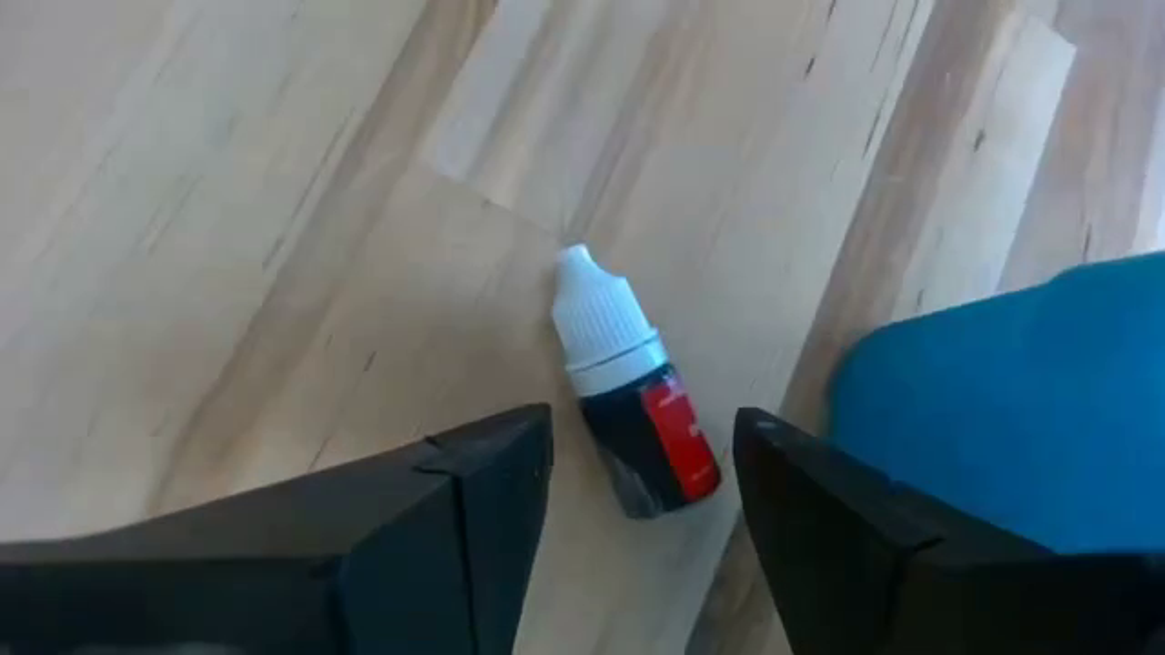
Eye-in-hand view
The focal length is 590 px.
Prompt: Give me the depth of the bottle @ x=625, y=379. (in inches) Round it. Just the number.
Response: 4

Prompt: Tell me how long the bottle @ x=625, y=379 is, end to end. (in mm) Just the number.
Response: 48

